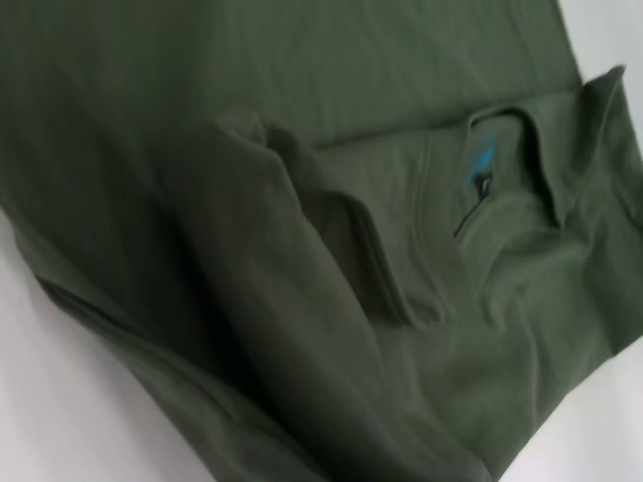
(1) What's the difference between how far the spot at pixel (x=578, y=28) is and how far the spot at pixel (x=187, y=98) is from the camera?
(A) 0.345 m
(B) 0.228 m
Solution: (A)
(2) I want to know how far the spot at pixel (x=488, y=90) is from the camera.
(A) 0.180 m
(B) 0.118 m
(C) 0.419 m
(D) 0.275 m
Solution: (C)
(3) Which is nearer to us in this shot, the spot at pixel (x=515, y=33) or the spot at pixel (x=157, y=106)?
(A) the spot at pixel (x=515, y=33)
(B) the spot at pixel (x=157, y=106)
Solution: (B)
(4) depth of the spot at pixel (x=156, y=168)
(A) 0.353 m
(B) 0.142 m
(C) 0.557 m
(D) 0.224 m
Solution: (D)
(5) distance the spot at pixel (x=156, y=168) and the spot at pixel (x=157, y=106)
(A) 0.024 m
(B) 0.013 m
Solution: (A)
